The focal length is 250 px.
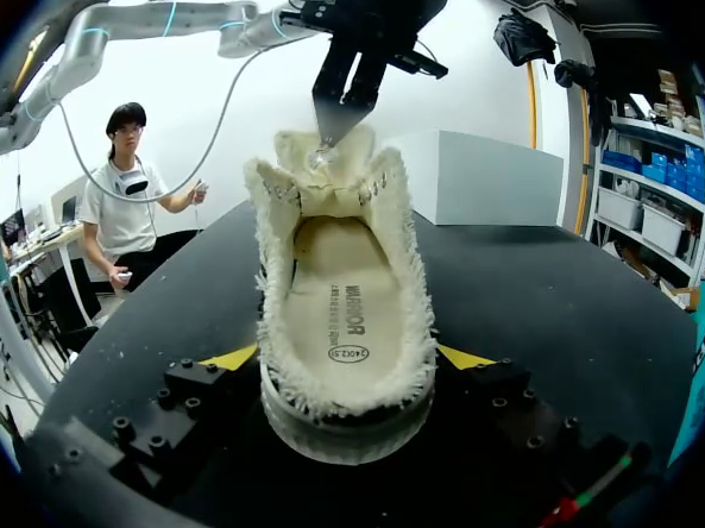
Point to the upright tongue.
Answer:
(323,176)

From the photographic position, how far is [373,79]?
0.466 ft

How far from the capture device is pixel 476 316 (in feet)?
0.522

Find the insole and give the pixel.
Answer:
(341, 316)

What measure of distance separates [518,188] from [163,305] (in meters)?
0.501

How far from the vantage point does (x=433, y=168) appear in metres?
0.337

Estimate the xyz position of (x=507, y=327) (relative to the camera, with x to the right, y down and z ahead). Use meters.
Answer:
(0.107, 0.044, 0.145)

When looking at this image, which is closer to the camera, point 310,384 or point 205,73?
point 310,384

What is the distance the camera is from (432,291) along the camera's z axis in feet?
0.630

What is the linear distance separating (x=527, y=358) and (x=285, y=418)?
5.35 inches

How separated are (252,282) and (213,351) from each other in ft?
0.287

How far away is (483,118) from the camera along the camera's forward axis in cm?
103.0

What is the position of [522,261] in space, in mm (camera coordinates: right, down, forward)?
(196, -3, 240)

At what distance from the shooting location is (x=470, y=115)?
104.9cm

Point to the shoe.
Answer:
(341, 276)

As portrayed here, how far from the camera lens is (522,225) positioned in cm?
36.9

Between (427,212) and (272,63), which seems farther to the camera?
(272,63)

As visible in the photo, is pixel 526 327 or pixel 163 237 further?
pixel 163 237

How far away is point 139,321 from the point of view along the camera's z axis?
0.479 feet

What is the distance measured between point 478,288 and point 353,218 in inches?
4.77
